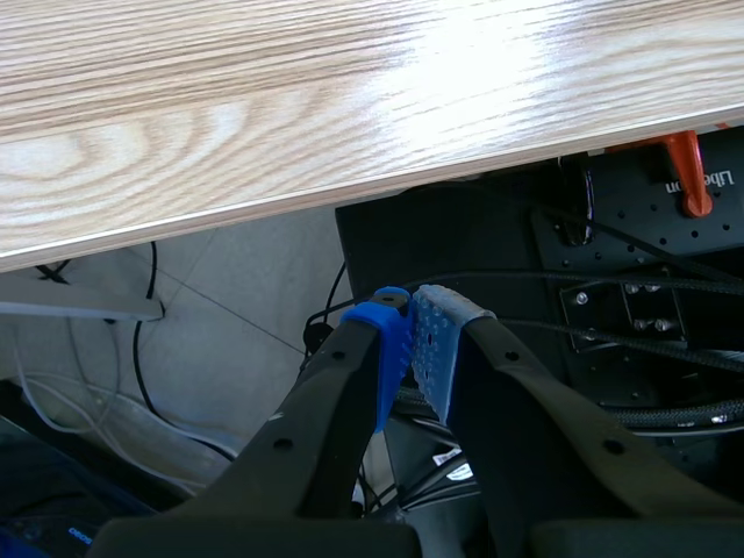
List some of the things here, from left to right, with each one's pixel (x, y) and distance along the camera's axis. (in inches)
- black cable: [24, 508], 28.2 in
- white cable: [104, 434], 32.5 in
- black cable: [444, 438], 13.3 in
- black cable: [657, 348], 13.5 in
- orange clamp: [682, 148], 14.9 in
- black cable: [723, 429], 12.3 in

